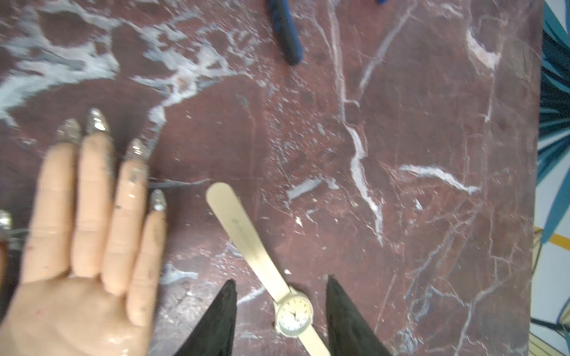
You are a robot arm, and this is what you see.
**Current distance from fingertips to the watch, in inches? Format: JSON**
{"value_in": 3.4}

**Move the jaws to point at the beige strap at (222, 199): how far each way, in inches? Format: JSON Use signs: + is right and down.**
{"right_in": -1.8, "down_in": -0.2}

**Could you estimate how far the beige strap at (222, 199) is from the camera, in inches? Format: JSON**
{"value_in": 5.9}

